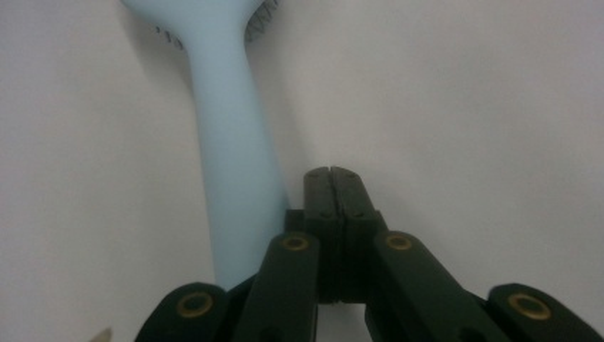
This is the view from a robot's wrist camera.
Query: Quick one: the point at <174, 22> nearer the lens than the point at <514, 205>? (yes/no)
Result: Yes
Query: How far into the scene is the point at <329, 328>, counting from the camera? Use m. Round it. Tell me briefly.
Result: Approximately 0.10 meters.
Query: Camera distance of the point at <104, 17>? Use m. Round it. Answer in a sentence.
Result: I'd estimate 0.15 meters.
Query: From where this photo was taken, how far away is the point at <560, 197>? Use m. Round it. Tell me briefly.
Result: Depth: 0.12 meters.
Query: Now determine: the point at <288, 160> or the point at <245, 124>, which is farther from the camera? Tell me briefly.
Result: Probably the point at <288, 160>.
